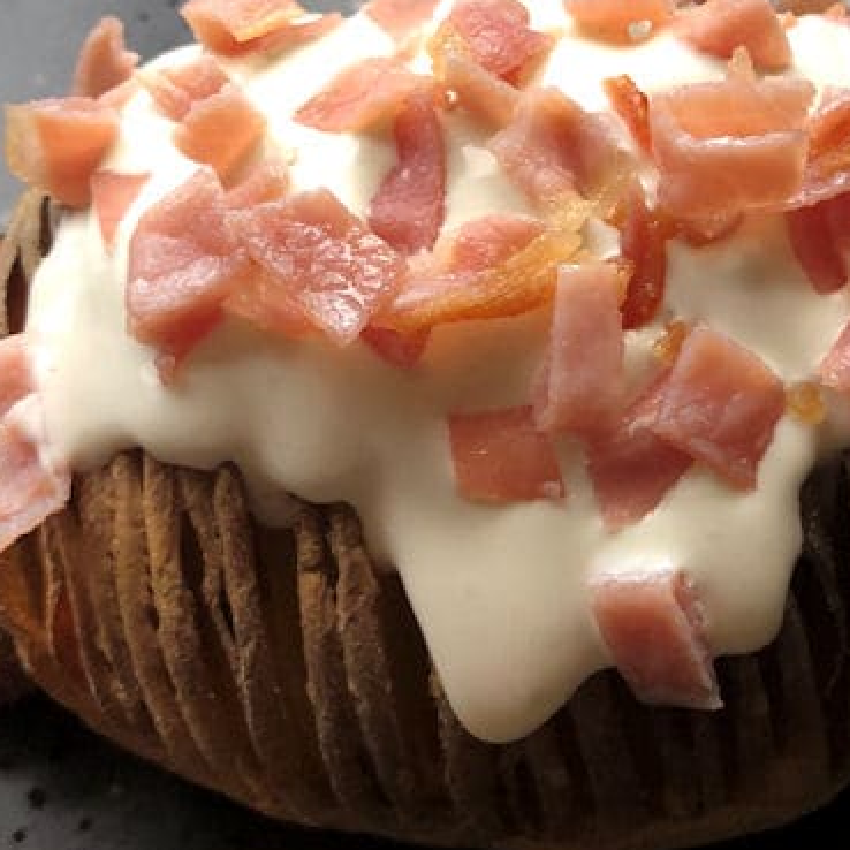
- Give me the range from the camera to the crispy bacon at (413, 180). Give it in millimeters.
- approximately 244 mm
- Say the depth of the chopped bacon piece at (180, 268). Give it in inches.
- approximately 9.5 in
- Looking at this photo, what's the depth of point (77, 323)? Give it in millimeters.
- approximately 252 mm
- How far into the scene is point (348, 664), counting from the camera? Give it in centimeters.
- approximately 24.2 cm
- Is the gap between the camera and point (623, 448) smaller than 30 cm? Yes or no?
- yes
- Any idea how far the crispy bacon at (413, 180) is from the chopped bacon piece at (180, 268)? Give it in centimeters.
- approximately 2.2 cm
